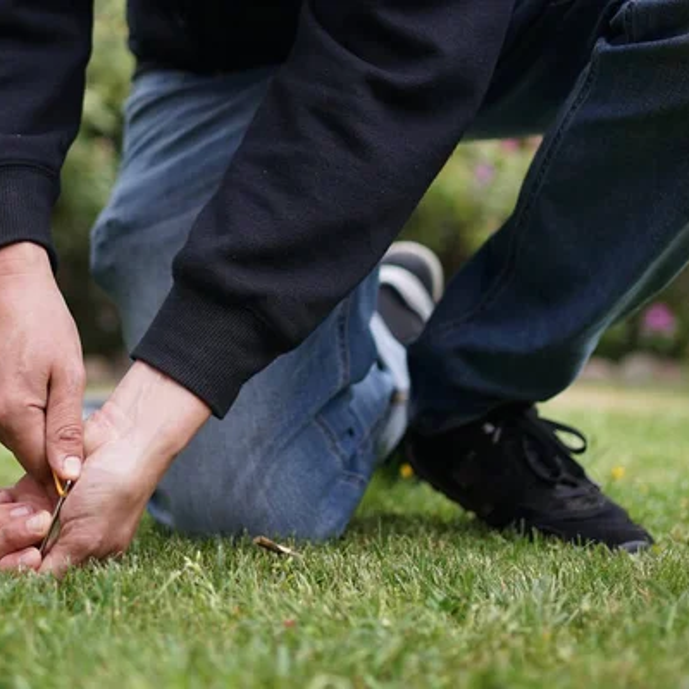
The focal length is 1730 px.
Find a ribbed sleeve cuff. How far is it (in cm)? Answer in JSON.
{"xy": [205, 347], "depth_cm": 137.8}
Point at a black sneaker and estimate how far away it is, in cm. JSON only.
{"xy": [524, 479], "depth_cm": 167.8}
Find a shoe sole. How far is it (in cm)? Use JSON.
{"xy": [526, 524], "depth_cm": 167.0}
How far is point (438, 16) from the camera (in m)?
1.415
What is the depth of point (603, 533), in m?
1.604
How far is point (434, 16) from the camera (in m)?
1.415
